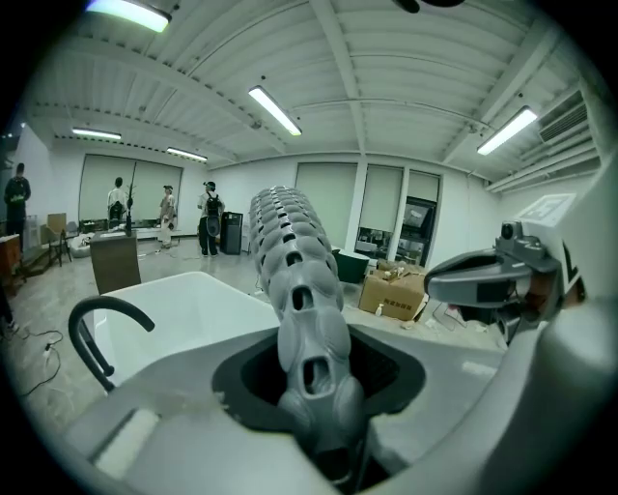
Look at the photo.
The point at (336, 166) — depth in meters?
3.13 metres.
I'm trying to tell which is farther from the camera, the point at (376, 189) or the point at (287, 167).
The point at (287, 167).
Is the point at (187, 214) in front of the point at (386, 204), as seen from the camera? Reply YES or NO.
NO.
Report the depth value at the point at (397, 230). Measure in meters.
2.79 metres.
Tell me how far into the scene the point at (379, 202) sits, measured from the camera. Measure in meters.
2.90 metres.
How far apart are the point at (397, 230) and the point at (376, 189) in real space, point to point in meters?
0.98 metres.
